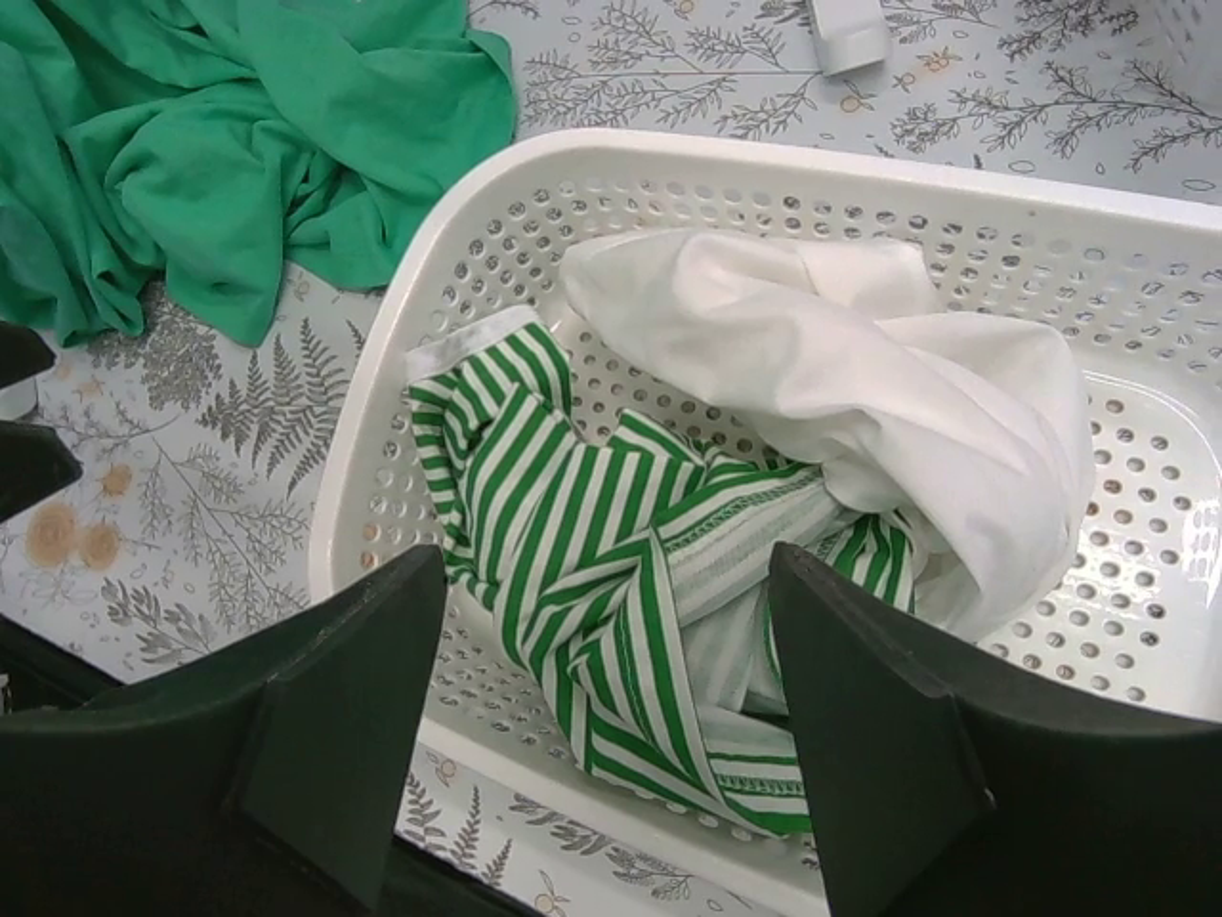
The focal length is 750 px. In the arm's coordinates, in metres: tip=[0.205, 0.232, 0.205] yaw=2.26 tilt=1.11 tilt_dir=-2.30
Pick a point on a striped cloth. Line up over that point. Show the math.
Striped cloth: at (613, 558)
Spot straight below the gripper: (694, 589)
Error right in the picture ≈ -0.027 m
Error up in the picture ≈ 0.011 m
Picture right, in the arm's axes = (cos(yaw), sin(yaw)) = (cos(2.26), sin(2.26)) = (-0.636, 0.772)
Picture up, in the arm's axes = (-sin(yaw), cos(yaw)) = (-0.772, -0.636)
Move = error right × picture right + error up × picture up = -0.027 × (-0.636, 0.772) + 0.011 × (-0.772, -0.636) = (0.009, -0.028) m
Goal = tip + move = (0.205, 0.232) + (0.009, -0.028) = (0.214, 0.204) m
Length of the move = √(0.009² + (-0.028)²) = 0.029 m
Lined up before moving (within 0.02 m)? 0.029 ≥ 0.02, so no
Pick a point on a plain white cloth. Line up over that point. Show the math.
Plain white cloth: at (936, 415)
Spot straight below the gripper: (694, 589)
Error right in the picture ≈ 0.075 m
Error up in the picture ≈ 0.051 m
Picture right, in the arm's axes = (cos(yaw), sin(yaw)) = (cos(2.26), sin(2.26)) = (-0.636, 0.772)
Picture up, in the arm's axes = (-sin(yaw), cos(yaw)) = (-0.772, -0.636)
Move = error right × picture right + error up × picture up = 0.075 × (-0.636, 0.772) + 0.051 × (-0.772, -0.636) = (-0.087, 0.025) m
Goal = tip + move = (0.205, 0.232) + (-0.087, 0.025) = (0.118, 0.257) m
Length of the move = √((-0.087)² + 0.025²) = 0.091 m
Lined up before moving (within 0.02 m)? 0.091 ≥ 0.02, so no
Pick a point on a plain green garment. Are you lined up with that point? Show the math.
Plain green garment: at (205, 142)
Spot straight below the gripper: (694, 589)
Error right in the picture ≈ -0.269 m
Error up in the picture ≈ 0.245 m
Picture right, in the arm's axes = (cos(yaw), sin(yaw)) = (cos(2.26), sin(2.26)) = (-0.636, 0.772)
Picture up, in the arm's axes = (-sin(yaw), cos(yaw)) = (-0.772, -0.636)
Move = error right × picture right + error up × picture up = -0.269 × (-0.636, 0.772) + 0.245 × (-0.772, -0.636) = (-0.018, -0.363) m
Goal = tip + move = (0.205, 0.232) + (-0.018, -0.363) = (0.187, -0.131) m
Length of the move = √((-0.018)² + (-0.363)²) = 0.363 m
Lined up (within 0.02 m)? 0.363 ≥ 0.02, so no
